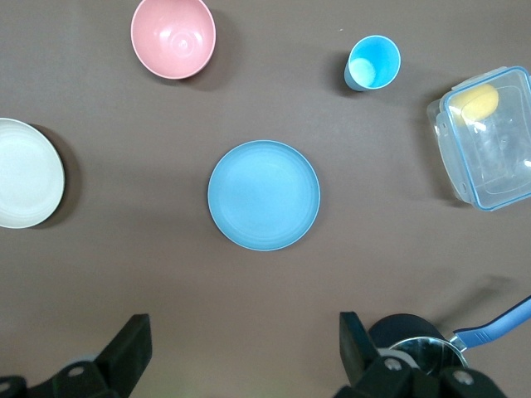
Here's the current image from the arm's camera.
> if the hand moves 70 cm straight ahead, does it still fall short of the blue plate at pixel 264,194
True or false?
False.
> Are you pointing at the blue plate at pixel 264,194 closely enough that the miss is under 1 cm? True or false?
False.
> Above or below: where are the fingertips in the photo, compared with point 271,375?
Above.
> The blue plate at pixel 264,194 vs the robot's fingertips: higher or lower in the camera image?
Higher.
